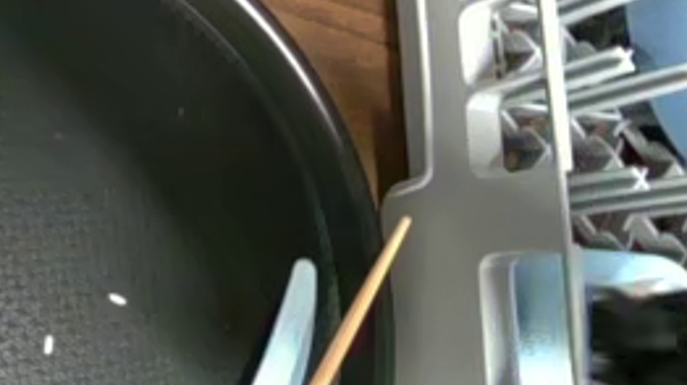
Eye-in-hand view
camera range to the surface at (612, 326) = 24 cm
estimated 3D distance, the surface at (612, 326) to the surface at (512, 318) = 14 cm
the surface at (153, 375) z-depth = 34 cm
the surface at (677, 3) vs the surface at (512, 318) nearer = the surface at (512, 318)
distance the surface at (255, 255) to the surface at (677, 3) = 25 cm
